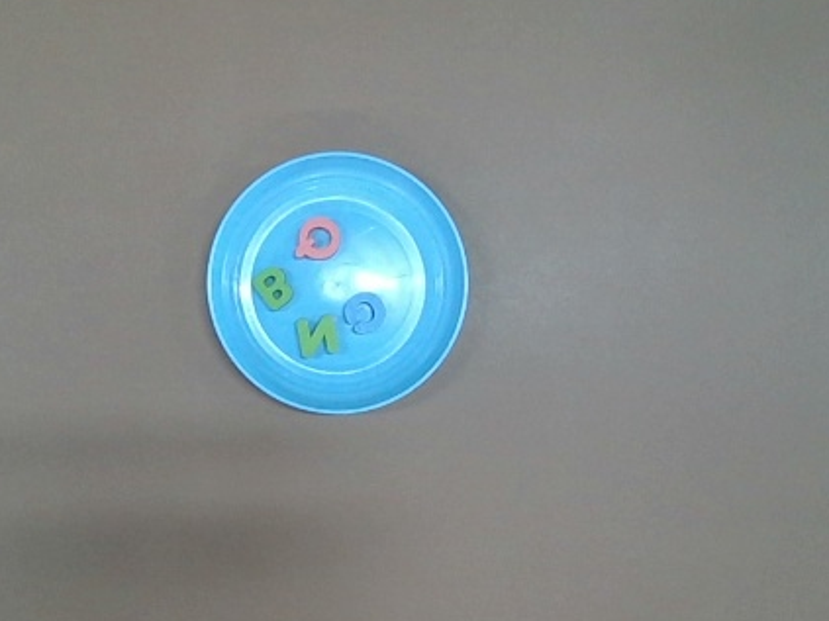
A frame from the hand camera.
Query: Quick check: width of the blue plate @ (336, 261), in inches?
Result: 7.7 in.
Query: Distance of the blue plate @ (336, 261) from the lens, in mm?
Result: 592 mm.
